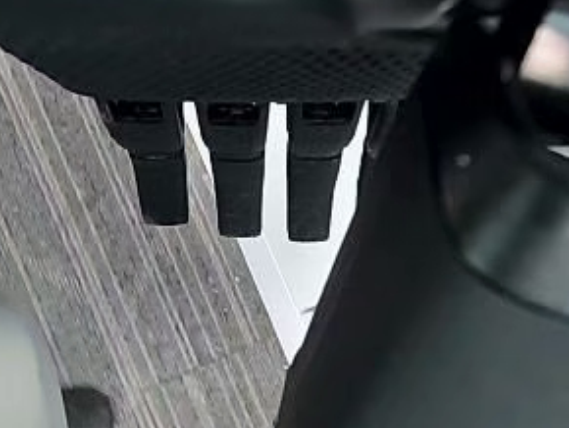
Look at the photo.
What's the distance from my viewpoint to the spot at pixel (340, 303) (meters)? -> 0.060 m
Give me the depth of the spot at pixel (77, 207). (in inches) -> 24.7 in
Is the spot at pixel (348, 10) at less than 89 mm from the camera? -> yes
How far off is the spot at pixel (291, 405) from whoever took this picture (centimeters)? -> 6.7 cm
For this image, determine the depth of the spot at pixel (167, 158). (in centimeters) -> 13.4 cm
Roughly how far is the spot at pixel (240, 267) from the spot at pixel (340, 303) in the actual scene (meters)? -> 0.600 m
